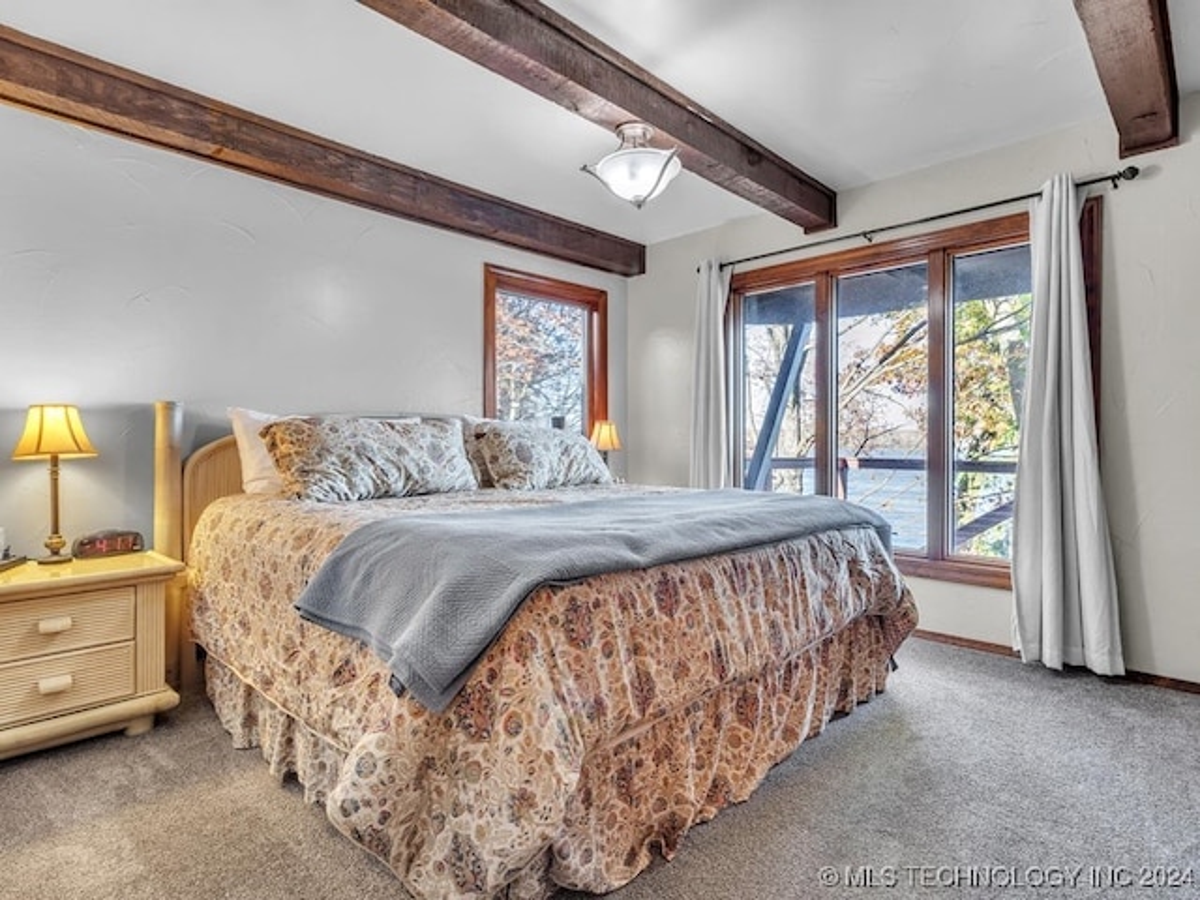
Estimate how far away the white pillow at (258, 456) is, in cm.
275.6
